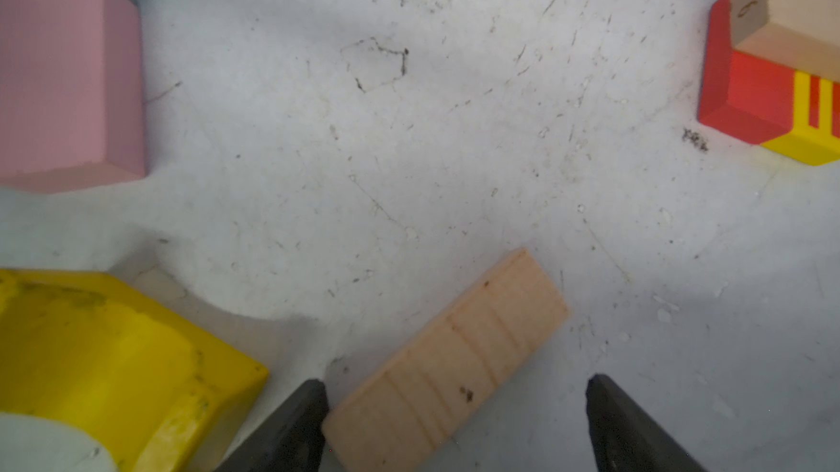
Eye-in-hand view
Suppose the photo fades out column by column, beginning on the left. Is the red-and-yellow block at pixel x=746, y=95 gone before the middle of the picture? -> no
If a perception system reported the tan bar at pixel x=826, y=30's side relative to the gripper in the camera view without error, which side would it report, right or left? -> right
